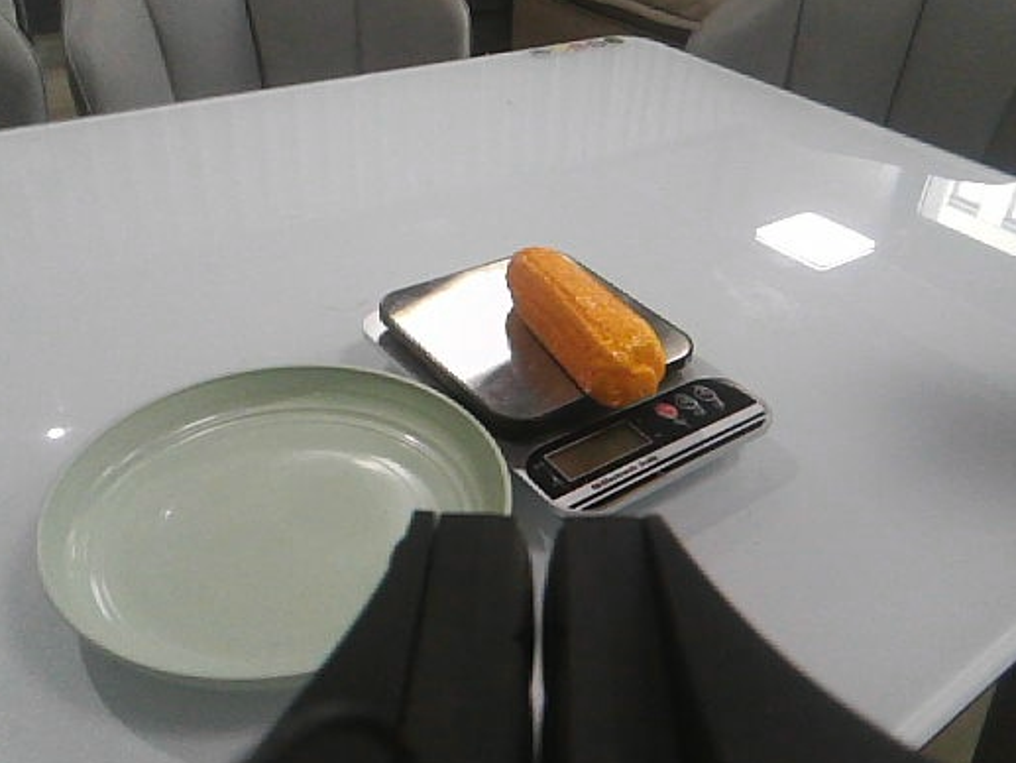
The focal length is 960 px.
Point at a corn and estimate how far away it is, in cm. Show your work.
Position in the image: (590, 329)
Opposite edges: (553, 355), (616, 293)
Size in the image = √((616 − 553)² + (355 − 293)²) = 88 px
True size ≈ 4.7 cm
Depth = focal length × true size / size in the image = 960 × 4.7 / 88 = 51.3 cm
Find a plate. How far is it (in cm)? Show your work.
Position in the image: (219, 535)
Opposite edges: (96, 643), (414, 383)
Size in the image = √((414 − 96)² + (643 − 383)²) = 411 px
True size ≈ 19.1 cm
Depth = focal length × true size / size in the image = 960 × 19.1 / 411 = 44.6 cm
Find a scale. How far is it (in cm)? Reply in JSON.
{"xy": [590, 457], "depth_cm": 47.1}
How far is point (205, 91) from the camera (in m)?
1.179
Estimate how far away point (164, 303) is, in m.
0.612
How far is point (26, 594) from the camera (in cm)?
40.7
